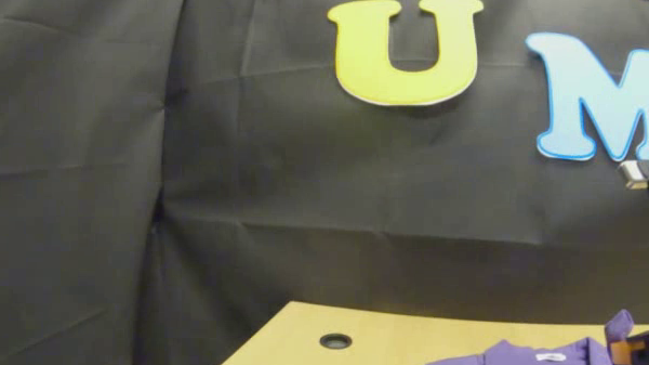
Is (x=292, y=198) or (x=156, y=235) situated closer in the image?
(x=292, y=198)

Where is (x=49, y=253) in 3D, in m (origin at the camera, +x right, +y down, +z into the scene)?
(-0.592, 0.132, 0.554)

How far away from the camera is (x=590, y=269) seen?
0.524 metres

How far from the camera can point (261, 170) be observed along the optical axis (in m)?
0.802

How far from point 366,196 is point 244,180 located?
299 mm

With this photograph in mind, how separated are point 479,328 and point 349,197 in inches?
15.78

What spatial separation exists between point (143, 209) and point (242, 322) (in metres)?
0.445

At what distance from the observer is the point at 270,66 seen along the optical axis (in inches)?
32.22

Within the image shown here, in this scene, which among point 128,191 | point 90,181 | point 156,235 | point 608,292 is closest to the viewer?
point 608,292

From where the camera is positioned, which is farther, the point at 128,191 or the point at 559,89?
the point at 128,191

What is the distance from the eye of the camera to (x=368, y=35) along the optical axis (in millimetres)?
753

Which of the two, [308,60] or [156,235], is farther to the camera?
[156,235]

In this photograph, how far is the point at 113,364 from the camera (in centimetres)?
63.2

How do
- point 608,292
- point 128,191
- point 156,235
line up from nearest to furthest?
1. point 608,292
2. point 128,191
3. point 156,235

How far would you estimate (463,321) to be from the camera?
594mm

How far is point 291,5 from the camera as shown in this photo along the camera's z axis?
838 mm

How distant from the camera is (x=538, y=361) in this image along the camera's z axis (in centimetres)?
40.3

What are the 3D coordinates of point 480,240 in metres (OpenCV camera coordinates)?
(0.304, 0.118, 0.613)

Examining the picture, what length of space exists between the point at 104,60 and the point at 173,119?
296 millimetres

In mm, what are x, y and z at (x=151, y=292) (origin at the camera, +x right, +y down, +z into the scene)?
(-502, 335, 857)

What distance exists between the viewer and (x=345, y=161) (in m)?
0.732

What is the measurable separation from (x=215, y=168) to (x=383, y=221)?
0.446m

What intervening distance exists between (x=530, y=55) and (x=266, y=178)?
0.672 meters
